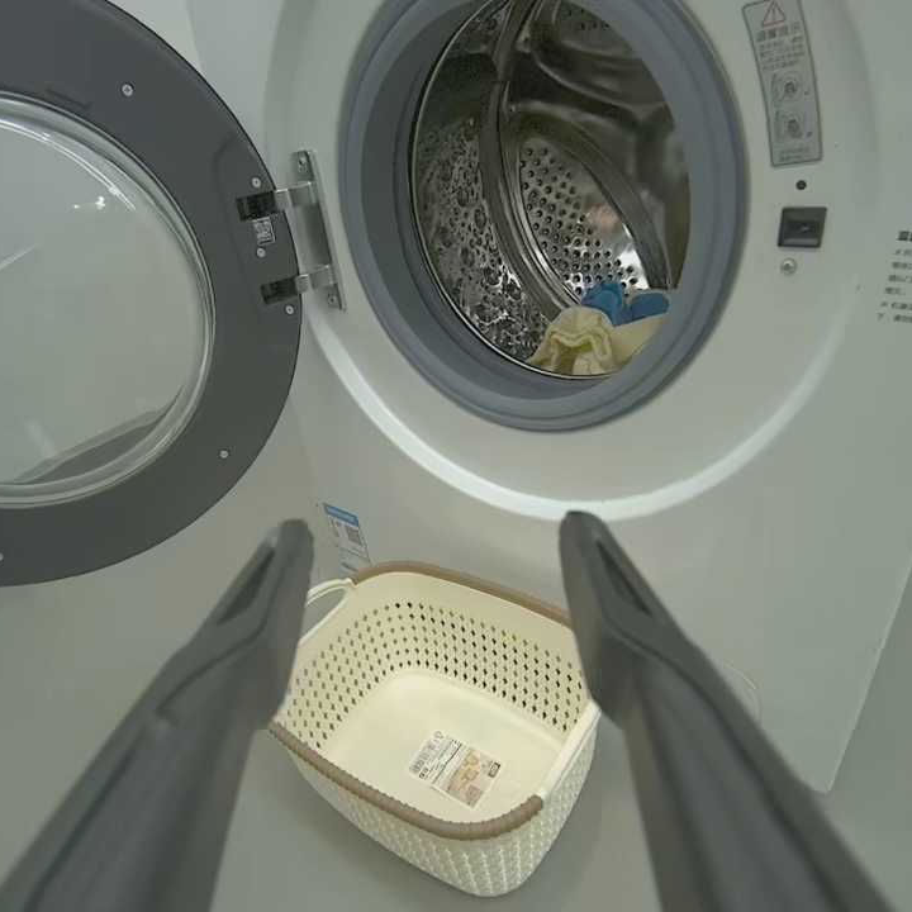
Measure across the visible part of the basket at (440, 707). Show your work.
Real size ≈ 23.8 cm
Opposite edges: (392, 853), (482, 582)
Size in the image = √((482 - 392)² + (853 - 582)²) = 286 px
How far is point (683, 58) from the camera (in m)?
0.32
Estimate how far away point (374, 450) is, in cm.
63.8
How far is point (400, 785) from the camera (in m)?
0.57
